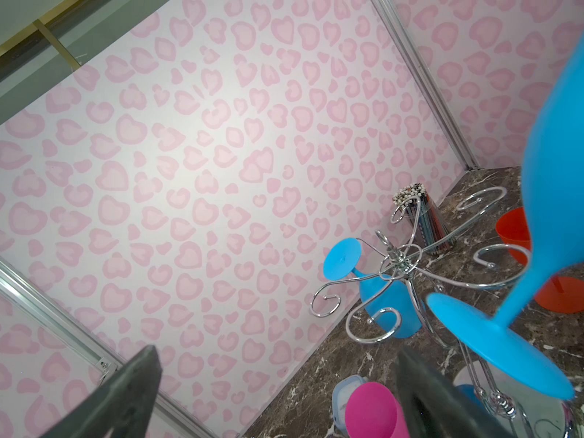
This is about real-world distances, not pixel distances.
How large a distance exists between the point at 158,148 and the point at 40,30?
1776 mm

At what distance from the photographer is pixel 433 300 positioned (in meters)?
0.240

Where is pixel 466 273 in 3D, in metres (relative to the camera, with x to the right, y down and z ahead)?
(0.415, 0.123, 0.621)

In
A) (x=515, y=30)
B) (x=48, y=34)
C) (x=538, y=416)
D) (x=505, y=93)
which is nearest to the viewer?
(x=538, y=416)

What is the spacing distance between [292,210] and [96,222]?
51.2 centimetres

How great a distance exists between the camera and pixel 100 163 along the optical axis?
0.569 m

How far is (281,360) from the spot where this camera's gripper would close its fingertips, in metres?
0.753

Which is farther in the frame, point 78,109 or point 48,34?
point 48,34

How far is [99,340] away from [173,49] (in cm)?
71.6

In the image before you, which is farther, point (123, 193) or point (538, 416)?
point (123, 193)

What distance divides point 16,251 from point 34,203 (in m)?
0.111

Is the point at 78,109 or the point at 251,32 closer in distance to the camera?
the point at 78,109

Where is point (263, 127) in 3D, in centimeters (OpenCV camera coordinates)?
(-8.5, -24.6, 70.5)

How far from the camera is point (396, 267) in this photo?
0.309m

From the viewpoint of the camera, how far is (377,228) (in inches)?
33.33

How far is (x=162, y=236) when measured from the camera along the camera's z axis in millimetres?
627

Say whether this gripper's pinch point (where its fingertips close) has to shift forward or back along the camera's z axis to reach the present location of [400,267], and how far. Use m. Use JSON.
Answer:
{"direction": "forward", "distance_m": 0.213}

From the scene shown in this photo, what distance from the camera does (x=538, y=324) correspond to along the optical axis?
46.5cm

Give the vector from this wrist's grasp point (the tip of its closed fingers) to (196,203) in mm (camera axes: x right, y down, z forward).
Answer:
(-256, -90, 558)

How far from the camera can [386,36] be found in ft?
2.671

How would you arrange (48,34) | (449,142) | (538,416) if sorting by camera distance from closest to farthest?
(538,416)
(449,142)
(48,34)

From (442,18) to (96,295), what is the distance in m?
1.158

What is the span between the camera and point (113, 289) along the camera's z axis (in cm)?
59.1

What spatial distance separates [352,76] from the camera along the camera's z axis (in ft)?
2.578

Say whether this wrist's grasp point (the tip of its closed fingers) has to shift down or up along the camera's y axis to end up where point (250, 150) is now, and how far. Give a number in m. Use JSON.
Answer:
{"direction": "up", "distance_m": 0.234}

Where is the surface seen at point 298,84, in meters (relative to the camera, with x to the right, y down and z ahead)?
(0.014, -0.374, 0.731)

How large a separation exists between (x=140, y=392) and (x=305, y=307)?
731mm
